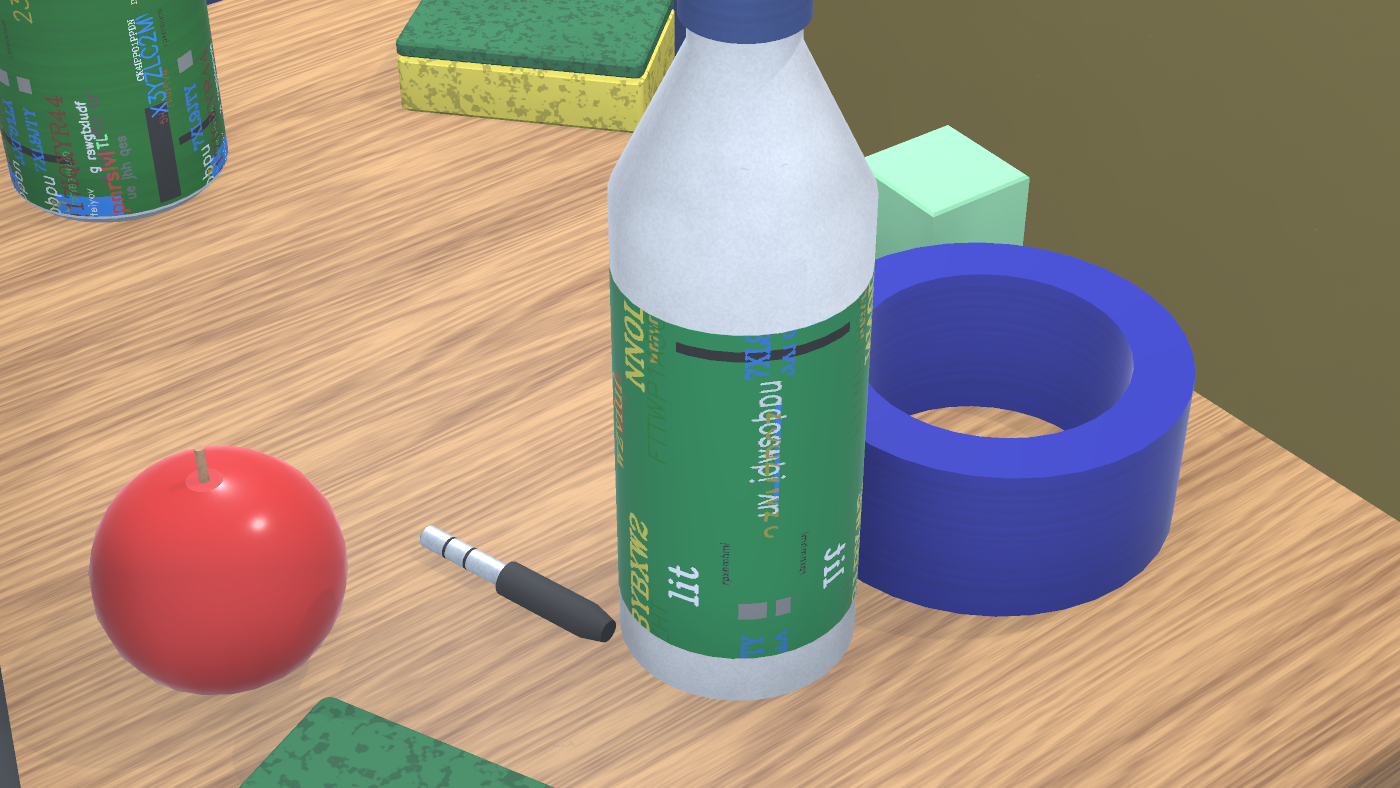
**What's the camera's distance to the spot at <1092, 231>? [inches] Number only.**
39.2

**What's the camera's distance to the plug located at <525, 587>? [inches] Number only.**
23.7

**What's the camera's distance to the sponge located at <537, 60>? [inches] Number only.**
31.3

**What's the camera's distance to the bottle located at <740, 359>? [inches] Number only.**
20.3

**What's the camera's distance to the spot at <700, 146>? [inches] Number only.**
19.5

**What's the camera's distance to the spot at <1090, 213>? [inches] Number only.**
39.0

**depth of the spot at <1234, 470>
[inches] Number only.**
25.8

**I want to know how far the spot at <847, 673> is from the camera. [inches] Number only.**
23.2

